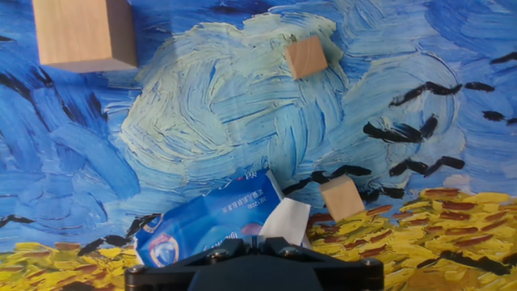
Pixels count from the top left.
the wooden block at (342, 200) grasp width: 1.2 inches
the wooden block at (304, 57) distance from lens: 12.8 inches
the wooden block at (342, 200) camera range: 13.1 inches
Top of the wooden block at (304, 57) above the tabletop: 1.1 inches
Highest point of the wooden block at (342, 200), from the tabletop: 1.2 inches
